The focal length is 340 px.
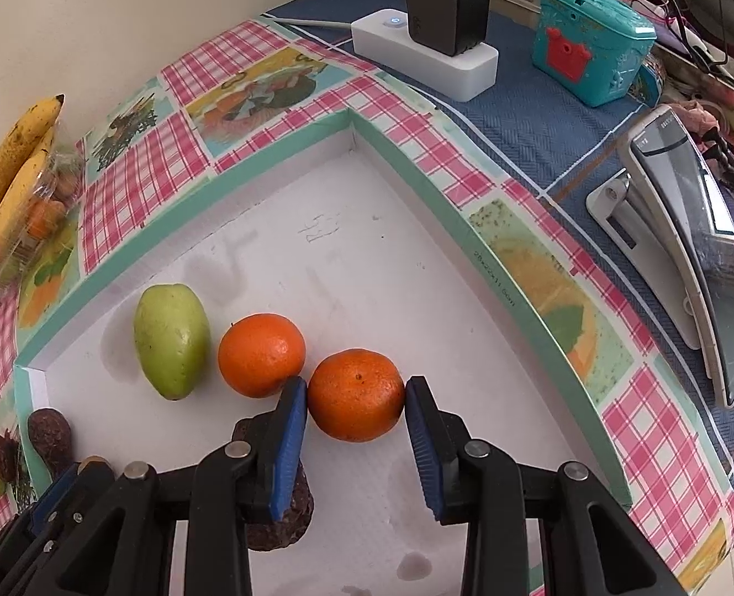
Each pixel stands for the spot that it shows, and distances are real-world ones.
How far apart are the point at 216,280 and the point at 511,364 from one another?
0.150m

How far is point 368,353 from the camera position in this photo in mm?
121

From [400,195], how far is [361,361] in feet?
0.300

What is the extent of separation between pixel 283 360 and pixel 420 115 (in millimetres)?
162

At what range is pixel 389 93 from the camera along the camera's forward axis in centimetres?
19.1

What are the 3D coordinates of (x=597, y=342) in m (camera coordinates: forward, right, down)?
(0.135, 0.112, 0.021)

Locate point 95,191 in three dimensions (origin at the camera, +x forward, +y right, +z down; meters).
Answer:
(0.221, -0.243, -0.097)

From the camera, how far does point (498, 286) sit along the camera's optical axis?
5.05 inches

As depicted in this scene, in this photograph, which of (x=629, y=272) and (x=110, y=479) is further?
(x=629, y=272)

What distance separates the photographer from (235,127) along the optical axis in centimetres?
20.0

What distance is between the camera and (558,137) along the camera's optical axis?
6.88 inches

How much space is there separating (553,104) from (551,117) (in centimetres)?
1.8

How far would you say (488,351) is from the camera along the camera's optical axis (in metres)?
0.139

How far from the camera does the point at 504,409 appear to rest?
0.130 meters

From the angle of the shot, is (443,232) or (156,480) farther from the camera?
(443,232)

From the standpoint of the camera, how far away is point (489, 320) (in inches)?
5.63

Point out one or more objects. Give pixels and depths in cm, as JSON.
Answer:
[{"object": "green mango", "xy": [170, 341], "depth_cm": 12.3}]

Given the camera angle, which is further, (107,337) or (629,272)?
(107,337)
